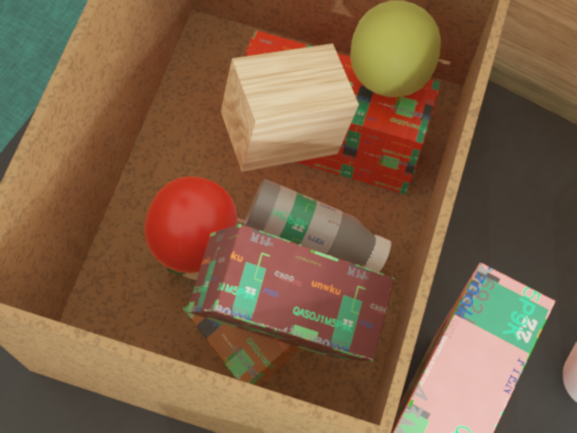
Tell me the distance from the viewpoint to the bottle at [315, 225]. Report lengths in centimetres. Number only. 76.1
Can you estimate how far the spot at pixel [342, 300] is from the bottle at [315, 225] in centimetres? Number only. 11.9
Straight-line distance, the spot at pixel [339, 399] to the block at [287, 106] in centimetres? Number only. 26.4
